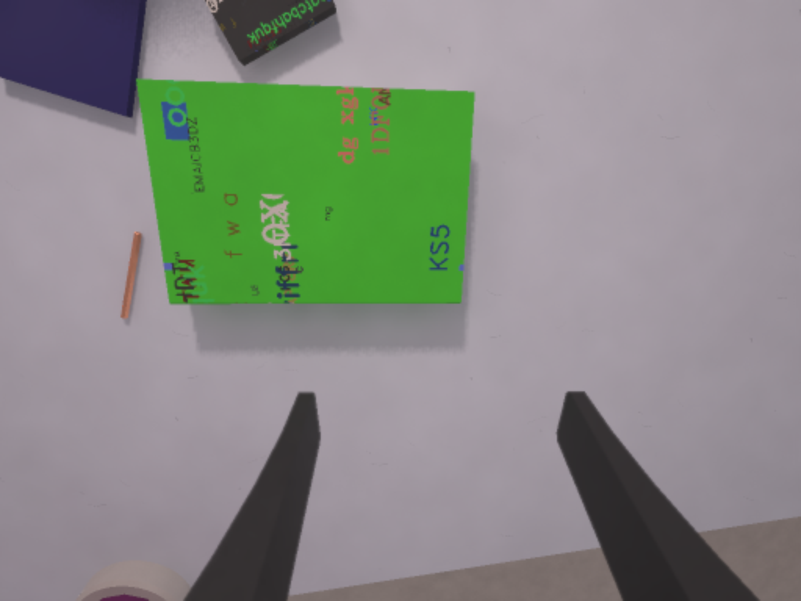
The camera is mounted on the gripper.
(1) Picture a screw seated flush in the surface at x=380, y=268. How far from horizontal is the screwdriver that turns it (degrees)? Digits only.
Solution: 90
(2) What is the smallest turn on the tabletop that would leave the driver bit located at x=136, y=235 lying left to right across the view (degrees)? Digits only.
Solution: 72
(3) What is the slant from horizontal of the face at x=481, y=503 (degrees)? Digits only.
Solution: 0
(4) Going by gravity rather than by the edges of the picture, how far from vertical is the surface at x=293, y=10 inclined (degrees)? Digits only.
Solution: 90
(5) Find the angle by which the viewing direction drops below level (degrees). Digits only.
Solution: 73
